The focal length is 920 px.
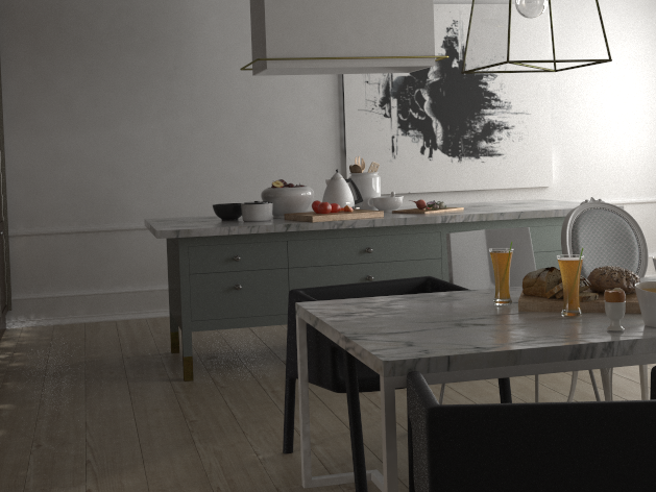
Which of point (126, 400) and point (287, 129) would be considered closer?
point (126, 400)

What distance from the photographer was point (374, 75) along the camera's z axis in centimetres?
635

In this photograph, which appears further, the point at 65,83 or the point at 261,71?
the point at 65,83

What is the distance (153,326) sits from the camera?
5.78 metres

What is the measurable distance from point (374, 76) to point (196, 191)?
1.46 metres

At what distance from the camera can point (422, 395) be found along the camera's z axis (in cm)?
179

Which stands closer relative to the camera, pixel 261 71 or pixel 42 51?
pixel 261 71

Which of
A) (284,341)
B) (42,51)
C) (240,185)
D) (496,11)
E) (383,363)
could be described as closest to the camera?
(383,363)

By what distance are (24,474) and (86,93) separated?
3328 mm

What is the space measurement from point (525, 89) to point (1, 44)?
3.61 meters

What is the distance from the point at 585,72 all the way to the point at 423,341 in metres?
5.05

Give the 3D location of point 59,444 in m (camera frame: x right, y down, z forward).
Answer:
(-1.00, 0.74, 3.45)

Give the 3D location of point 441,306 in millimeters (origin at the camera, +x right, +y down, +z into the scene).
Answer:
(333, 178, 2757)

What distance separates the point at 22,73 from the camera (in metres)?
5.79

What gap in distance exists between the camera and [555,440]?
1.66 metres

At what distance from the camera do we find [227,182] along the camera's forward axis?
619 centimetres

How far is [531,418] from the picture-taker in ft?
5.46

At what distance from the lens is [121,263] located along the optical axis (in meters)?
6.06

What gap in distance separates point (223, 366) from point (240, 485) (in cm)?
169

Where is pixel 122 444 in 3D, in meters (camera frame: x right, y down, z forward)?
(-0.76, 0.73, 3.43)

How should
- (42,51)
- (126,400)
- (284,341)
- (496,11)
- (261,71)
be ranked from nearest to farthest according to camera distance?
(496,11) < (126,400) < (261,71) < (284,341) < (42,51)

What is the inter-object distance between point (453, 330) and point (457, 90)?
14.3 ft

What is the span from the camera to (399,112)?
6417 mm
